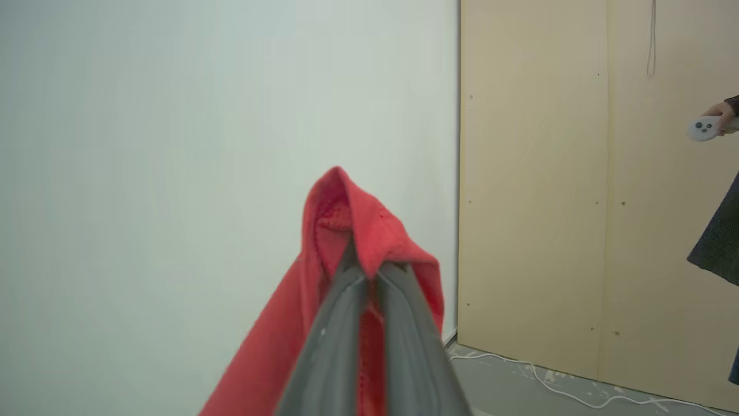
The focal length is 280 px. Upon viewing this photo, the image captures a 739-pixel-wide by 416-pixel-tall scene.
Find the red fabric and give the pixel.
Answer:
[358,231]

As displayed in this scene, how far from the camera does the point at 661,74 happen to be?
79.4cm

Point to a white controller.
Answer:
[708,124]
